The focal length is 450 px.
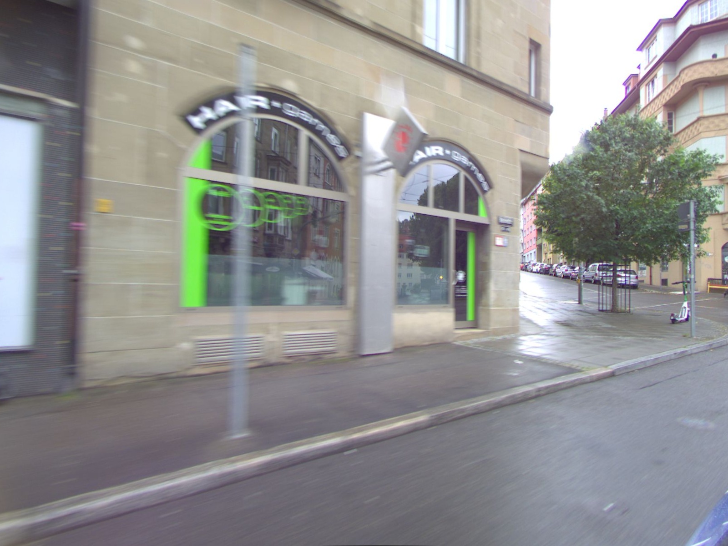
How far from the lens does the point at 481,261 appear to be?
31.5 ft

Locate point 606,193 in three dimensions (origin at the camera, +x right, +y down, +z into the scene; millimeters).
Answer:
(7587, -2402, 13816)

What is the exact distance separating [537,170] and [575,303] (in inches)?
404

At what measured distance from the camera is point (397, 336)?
787cm

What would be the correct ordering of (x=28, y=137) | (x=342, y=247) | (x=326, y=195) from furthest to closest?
1. (x=342, y=247)
2. (x=326, y=195)
3. (x=28, y=137)

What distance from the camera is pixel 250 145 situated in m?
3.93

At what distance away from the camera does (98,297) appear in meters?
5.30

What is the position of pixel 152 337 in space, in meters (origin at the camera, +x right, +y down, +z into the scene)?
(-2.57, 0.76, 5.62)

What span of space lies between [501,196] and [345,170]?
3.99 metres

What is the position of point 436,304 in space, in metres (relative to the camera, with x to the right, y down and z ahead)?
(1.36, 0.56, 8.38)

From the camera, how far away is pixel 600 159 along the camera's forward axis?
15.2 metres

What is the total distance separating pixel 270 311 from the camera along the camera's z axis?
6519mm

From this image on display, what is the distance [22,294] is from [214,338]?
2096mm

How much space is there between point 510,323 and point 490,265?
4.41ft

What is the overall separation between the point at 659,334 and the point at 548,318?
324 centimetres

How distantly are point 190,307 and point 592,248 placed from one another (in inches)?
513

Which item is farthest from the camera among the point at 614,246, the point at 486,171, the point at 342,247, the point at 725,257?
the point at 725,257

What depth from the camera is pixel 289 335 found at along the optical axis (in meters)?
6.67

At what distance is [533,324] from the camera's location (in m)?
11.2

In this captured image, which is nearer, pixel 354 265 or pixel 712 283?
pixel 354 265

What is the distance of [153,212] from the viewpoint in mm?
5637

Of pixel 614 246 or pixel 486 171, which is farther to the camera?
pixel 614 246

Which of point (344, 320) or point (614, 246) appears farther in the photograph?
point (614, 246)
